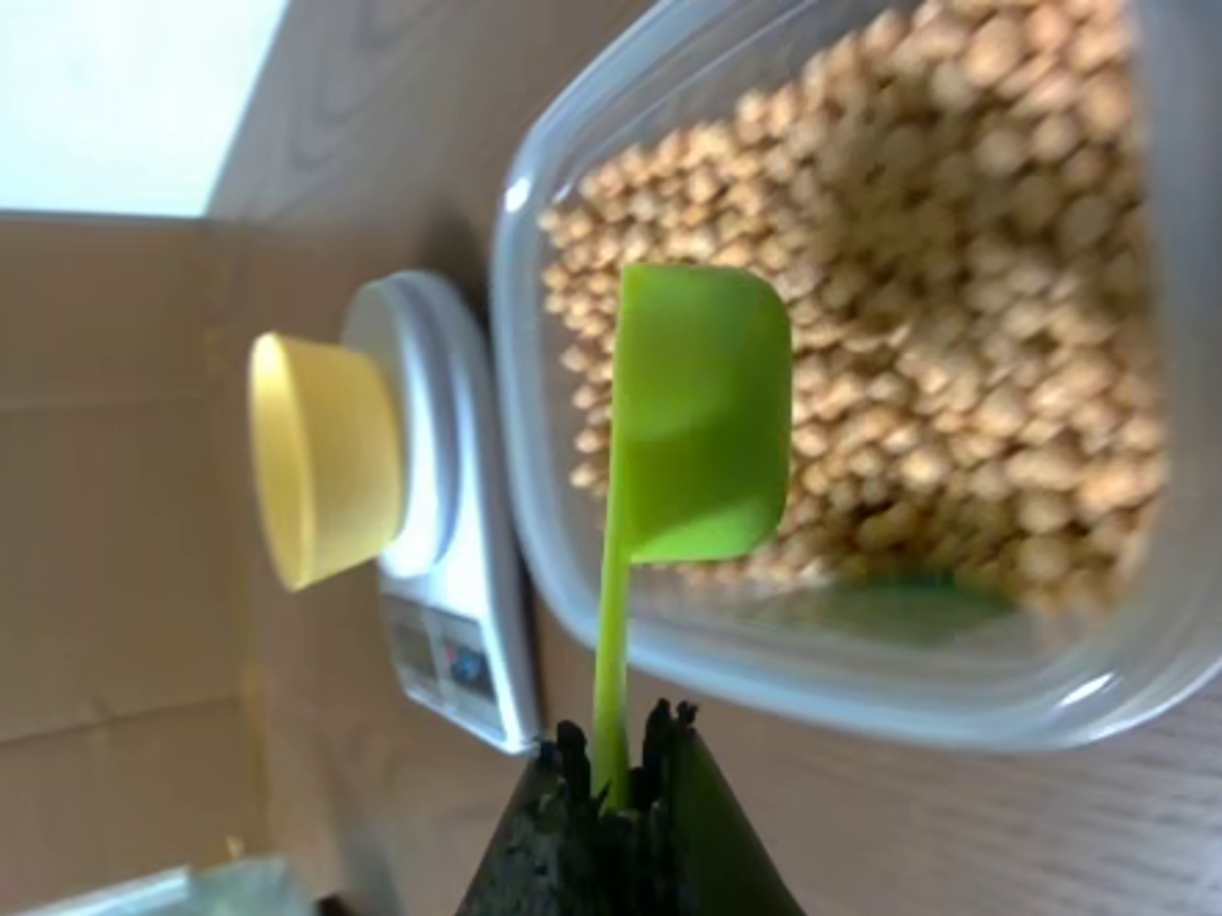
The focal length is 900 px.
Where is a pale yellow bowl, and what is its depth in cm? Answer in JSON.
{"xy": [329, 453], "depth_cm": 36.9}
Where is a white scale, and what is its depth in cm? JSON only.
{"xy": [451, 566], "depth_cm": 40.7}
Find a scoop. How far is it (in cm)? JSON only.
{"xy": [702, 340], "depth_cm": 12.0}
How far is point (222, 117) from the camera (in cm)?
83.4
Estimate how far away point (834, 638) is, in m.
0.144
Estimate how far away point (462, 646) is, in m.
0.414
